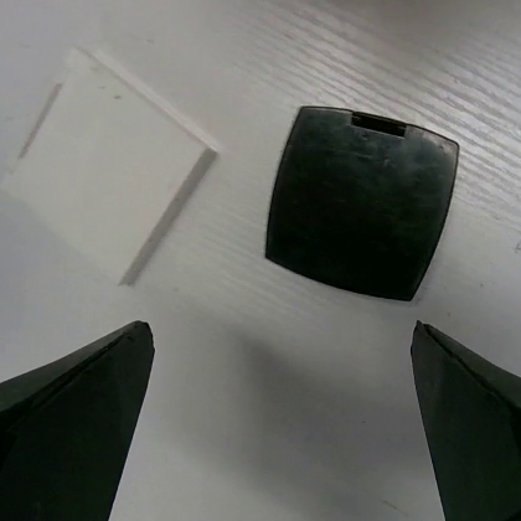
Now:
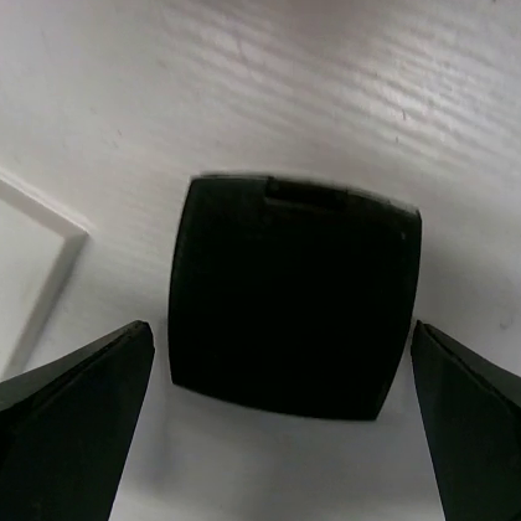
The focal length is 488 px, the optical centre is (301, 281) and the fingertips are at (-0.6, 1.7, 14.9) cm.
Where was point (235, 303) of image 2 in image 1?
[318, 199]
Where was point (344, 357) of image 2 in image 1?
[391, 247]
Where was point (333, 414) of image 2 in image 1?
[378, 292]
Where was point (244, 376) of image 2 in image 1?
[318, 257]
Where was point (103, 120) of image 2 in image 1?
[241, 71]
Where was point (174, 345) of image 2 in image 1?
[271, 232]
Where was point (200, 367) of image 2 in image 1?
[287, 250]
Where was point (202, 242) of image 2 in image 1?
[302, 151]
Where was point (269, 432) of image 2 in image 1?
[333, 299]
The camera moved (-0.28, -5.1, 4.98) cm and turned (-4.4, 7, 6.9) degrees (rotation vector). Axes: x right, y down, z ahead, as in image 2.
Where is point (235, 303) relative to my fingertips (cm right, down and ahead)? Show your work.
Match in image 1: (318, 199)
Lens distortion: small
Without the rotation = (318, 199) rotated by (4.4, -7, -6.9) degrees = (246, 162)
Disparity in y = 162 − 303 = -141 px
Pixels from centre = 162 − 281 = -119 px
Depth = (focal length × move down − pixels from centre × move ahead) / disparity = (488 × (-5.1) − (-119) × 4.98) / (-141) = (-2488.8 − (-592.62)) / (-141) = -1896.18 / (-141) = 13.4 cm
Right of the camera = (x − centre x) × depth / focal length = (235 − 301) × 13.4 / 488 = -1.8 cm
Down from the camera = (y − centre y) × depth / focal length = (303 − 281) × 13.4 / 488 = 0.6 cm
From the fingertips = (right, down, depth) − fingertips = (-1.8, 0.6, 13.4) − (-0.6, 1.7, 14.9) = (-1.2, -1.1, -1.5) cm
Between the fingers? maybe
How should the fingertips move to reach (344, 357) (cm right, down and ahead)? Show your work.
Match in image 1: (391, 247)
Lens distortion: small
Without the rotation = (391, 247) rotated by (4.4, -7, -6.9) degrees = (324, 203)
Disparity in y = 203 − 357 = -154 px
Pixels from centre = 203 − 281 = -78 px
Depth = (focal length × move down − pixels from centre × move ahead) / disparity = (488 × (-5.1) − (-78) × 4.98) / (-154) = (-2488.8 − (-388.44)) / (-154) = -2100.36 / (-154) = 13.6 cm
Right of the camera = (x − centre x) × depth / focal length = (344 − 301) × 13.6 / 488 = 1.2 cm
Down from the camera = (y − centre y) × depth / focal length = (357 − 281) × 13.6 / 488 = 2.1 cm
From the fingertips = (right, down, depth) − fingertips = (1.2, 2.1, 13.6) − (-0.6, 1.7, 14.9) = (1.8, 0.4, -1.3) cm
Between the fingers? yes
